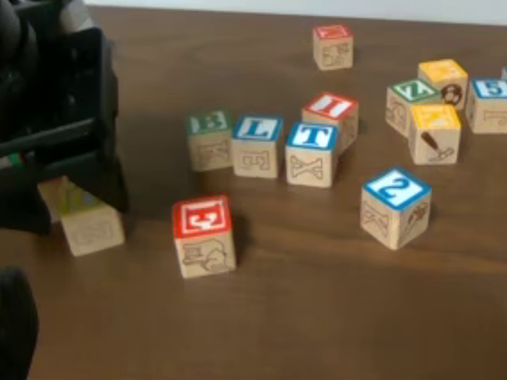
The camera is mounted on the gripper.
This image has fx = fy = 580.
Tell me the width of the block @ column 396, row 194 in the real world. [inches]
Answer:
1.7
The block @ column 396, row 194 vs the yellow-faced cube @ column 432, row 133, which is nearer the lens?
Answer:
block
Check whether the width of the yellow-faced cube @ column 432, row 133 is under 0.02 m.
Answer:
nope
